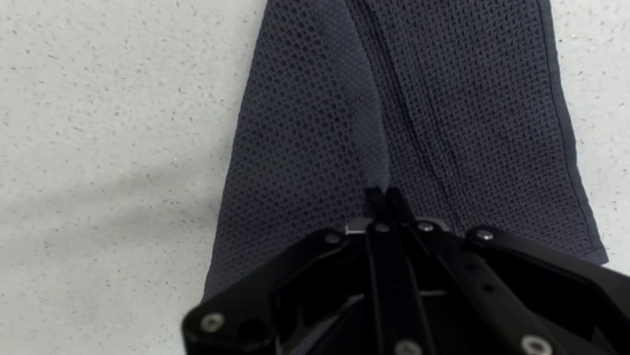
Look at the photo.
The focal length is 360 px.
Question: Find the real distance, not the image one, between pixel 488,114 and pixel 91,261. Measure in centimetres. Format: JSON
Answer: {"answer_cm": 33.7}

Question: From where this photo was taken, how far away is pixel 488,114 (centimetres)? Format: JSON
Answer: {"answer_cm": 24.4}

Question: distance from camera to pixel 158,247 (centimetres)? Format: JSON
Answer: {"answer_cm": 30.0}

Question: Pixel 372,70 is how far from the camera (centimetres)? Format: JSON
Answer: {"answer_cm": 23.7}

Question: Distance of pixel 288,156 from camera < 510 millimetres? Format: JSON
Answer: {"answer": true}

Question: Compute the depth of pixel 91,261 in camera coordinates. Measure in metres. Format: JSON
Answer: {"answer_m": 0.308}

